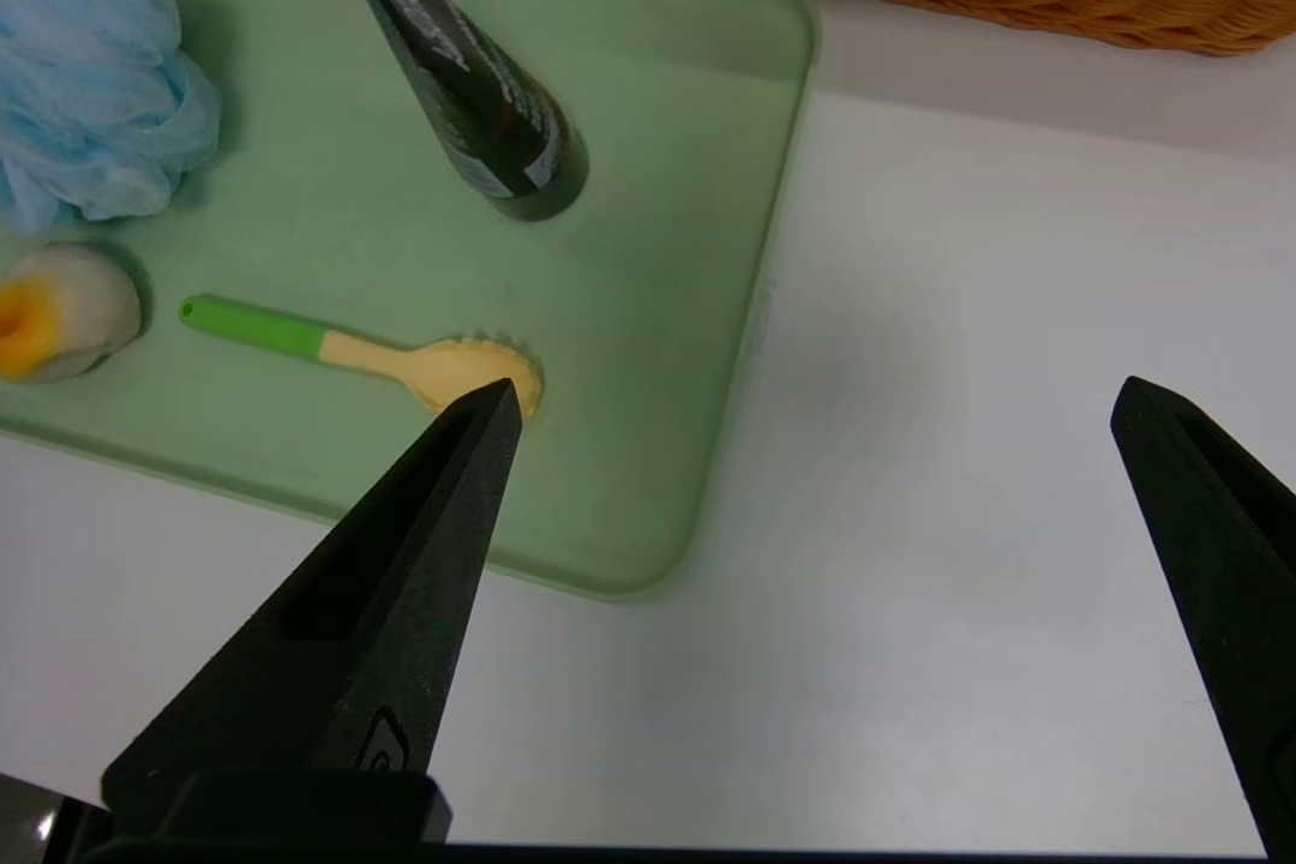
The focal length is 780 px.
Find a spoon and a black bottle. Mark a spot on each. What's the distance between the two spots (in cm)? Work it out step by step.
Spoon: pixel (444, 370), depth ≈ 32.3 cm
Black bottle: pixel (514, 145), depth ≈ 27.6 cm
Offset across the image ≈ 8.7 cm
Depth offset = 32.3 - 27.6 = 4.7 cm
Total distance = √(offset across the image² + depth offset²) = √(8.7² + 4.7²) = 9.9 cm
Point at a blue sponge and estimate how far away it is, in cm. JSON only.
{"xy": [97, 106], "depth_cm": 29.1}
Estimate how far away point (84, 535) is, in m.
0.347
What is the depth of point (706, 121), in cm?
33.5
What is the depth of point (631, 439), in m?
0.321
